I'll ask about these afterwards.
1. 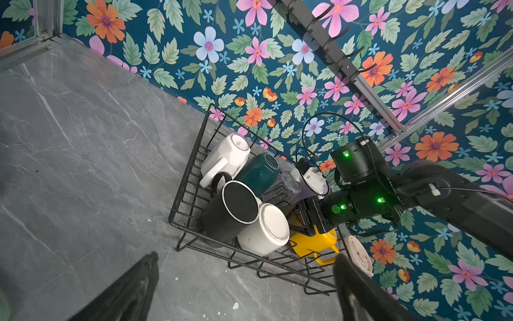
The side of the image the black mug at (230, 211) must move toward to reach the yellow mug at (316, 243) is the right.
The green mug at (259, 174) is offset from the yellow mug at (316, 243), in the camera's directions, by 13.5 centimeters to the left, 15.2 centimeters up and 0.3 centimeters back.
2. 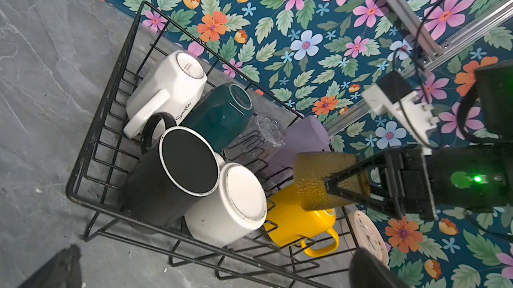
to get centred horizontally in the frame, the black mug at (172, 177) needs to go right.
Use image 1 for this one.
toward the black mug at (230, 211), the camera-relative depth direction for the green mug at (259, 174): closer
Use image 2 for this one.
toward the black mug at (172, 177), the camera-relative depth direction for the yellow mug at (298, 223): closer
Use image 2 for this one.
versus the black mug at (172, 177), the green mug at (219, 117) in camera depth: farther
